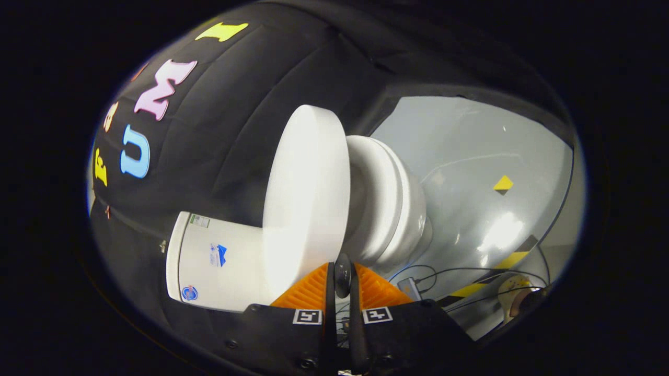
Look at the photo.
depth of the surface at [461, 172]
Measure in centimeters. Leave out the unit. 43.6
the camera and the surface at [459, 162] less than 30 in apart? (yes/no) yes
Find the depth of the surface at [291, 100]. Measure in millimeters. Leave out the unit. 617
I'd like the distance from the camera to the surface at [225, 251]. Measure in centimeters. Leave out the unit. 36.8
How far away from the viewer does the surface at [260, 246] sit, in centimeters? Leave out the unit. 43.1
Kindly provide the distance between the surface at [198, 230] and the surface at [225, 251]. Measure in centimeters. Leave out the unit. 11.9
